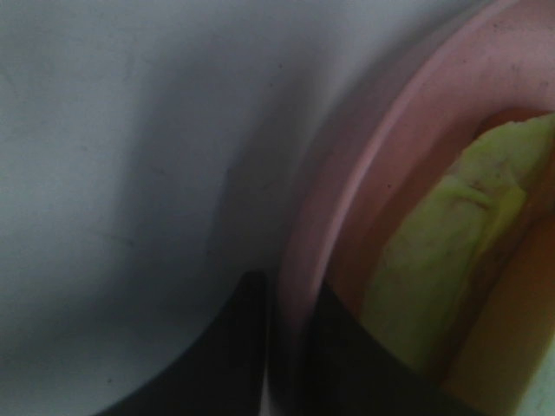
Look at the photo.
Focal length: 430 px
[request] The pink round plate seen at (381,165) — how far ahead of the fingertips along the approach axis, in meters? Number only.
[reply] 0.013
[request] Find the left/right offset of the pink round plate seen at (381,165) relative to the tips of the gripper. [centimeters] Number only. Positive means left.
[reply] -2.9
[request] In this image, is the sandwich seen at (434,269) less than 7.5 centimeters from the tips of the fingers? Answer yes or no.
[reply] yes
